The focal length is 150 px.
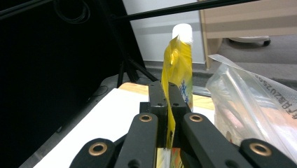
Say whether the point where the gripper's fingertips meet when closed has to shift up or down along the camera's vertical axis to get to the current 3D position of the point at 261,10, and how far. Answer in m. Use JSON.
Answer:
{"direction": "up", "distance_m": 0.504}

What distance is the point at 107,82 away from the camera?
5.997 feet

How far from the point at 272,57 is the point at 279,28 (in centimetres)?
41.9

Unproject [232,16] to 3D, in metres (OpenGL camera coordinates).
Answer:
(0.633, 0.503, -1.126)

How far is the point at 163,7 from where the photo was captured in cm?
133.1

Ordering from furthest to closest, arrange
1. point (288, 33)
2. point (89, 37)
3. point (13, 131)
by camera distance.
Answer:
point (89, 37) > point (13, 131) > point (288, 33)

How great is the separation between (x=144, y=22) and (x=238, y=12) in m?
0.819

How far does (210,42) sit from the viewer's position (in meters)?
1.428

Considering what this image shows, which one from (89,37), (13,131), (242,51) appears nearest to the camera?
(13,131)

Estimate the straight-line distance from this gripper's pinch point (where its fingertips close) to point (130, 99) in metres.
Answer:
0.440

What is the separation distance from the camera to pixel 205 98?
1.518 feet

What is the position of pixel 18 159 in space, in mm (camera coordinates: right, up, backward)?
(-1022, -597, -1196)

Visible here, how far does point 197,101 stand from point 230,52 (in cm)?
142.1

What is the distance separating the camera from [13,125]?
1106 mm

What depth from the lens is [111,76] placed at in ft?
5.890

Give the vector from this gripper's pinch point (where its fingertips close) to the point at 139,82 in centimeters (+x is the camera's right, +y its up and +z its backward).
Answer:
(-10.9, 1.6, -158.6)

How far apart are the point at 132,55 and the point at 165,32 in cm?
40.2

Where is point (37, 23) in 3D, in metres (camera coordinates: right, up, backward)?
(-0.788, 0.431, -1.076)

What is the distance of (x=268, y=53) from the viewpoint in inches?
55.52

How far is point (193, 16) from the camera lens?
1244 millimetres

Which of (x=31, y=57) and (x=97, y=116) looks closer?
(x=97, y=116)

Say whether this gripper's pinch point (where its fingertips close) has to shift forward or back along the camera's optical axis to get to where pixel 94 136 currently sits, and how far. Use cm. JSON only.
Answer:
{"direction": "forward", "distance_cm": 35.1}

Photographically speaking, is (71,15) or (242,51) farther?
(242,51)

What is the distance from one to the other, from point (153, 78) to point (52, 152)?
3.835 ft

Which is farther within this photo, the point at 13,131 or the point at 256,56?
the point at 256,56

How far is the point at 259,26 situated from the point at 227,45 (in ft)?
2.111

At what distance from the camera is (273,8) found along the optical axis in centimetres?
97.8
